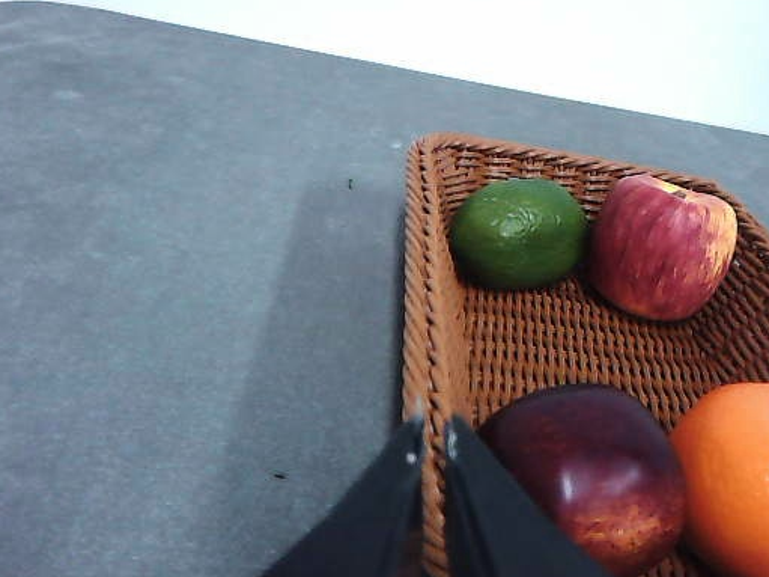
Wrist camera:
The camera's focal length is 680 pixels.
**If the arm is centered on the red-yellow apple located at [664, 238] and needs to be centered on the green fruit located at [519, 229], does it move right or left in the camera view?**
Left

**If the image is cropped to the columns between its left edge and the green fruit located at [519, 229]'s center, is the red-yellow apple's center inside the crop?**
No

